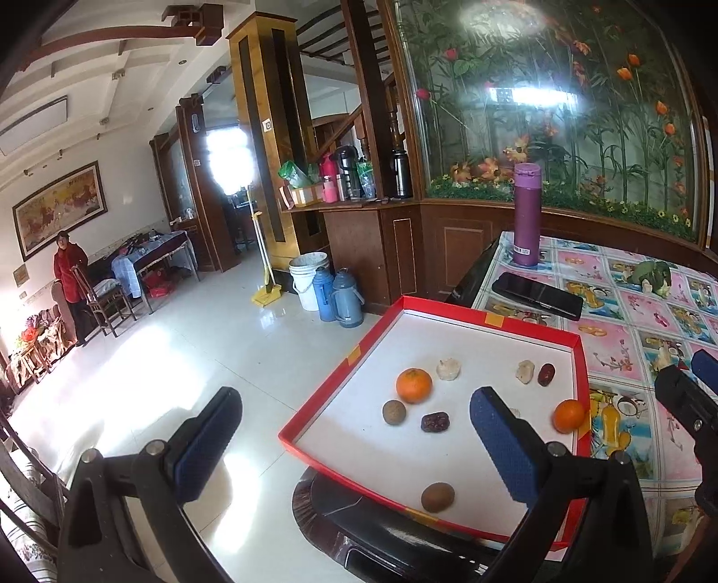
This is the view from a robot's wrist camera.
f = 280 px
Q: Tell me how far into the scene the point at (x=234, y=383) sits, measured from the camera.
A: 1.49 m
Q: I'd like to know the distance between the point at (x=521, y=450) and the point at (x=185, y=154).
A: 4.04 m
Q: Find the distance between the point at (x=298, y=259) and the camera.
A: 2.06 m
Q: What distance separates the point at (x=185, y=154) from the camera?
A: 2.69 m
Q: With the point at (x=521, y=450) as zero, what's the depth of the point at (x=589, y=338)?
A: 0.23 m
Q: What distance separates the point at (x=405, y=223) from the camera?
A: 1.52 m
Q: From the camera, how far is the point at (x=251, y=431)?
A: 1.18 m
